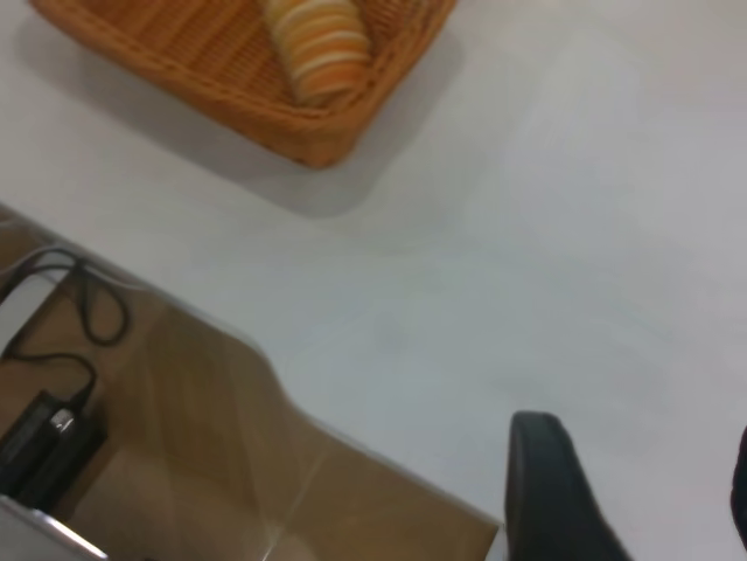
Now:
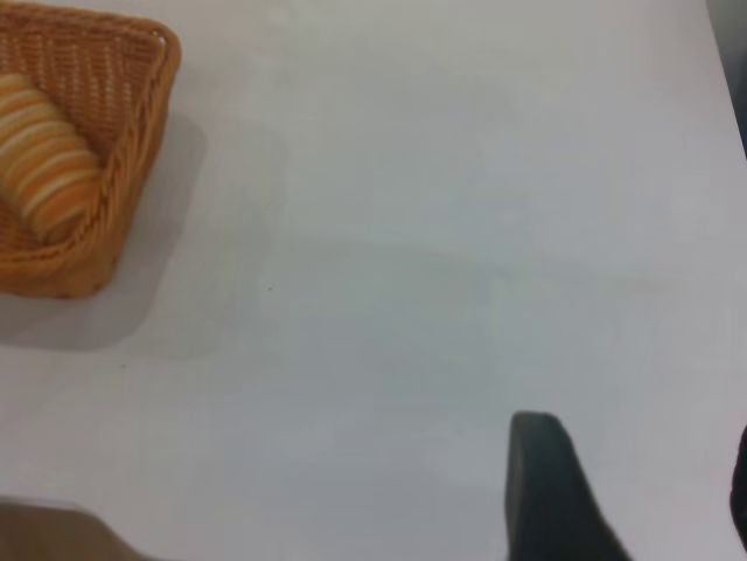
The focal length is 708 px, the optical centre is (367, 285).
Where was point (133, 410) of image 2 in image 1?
[325, 279]
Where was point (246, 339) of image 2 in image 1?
[441, 255]
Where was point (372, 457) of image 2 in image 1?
[520, 404]
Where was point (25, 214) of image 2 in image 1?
[295, 76]
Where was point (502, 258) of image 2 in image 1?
[719, 270]
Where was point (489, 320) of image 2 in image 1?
[682, 324]
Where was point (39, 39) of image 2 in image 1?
out of view
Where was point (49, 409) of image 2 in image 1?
[258, 252]
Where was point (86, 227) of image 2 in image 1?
[349, 102]
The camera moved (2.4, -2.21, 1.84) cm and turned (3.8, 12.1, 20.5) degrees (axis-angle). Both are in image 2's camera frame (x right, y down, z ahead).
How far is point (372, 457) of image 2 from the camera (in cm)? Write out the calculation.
Match in image 1: (520, 404)
Lens distortion: small
Without the rotation = (520, 404) rotated by (-3.8, -12.1, -20.5) degrees = (411, 414)
Disparity in y = 414 − 457 = -43 px
Pixels from centre = 414 − 285 = 129 px
Depth = (focal length × move down − pixels from centre × move ahead) / disparity = (708 × (-2.21) − 129 × 1.84) / (-43) = (-1564.68 − 237.36) / (-43) = -1802.04 / (-43) = 41.9 cm
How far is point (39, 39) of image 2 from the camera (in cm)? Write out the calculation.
Match in image 1: out of view, so can't triangulate
Depth ≈ 48.8 cm
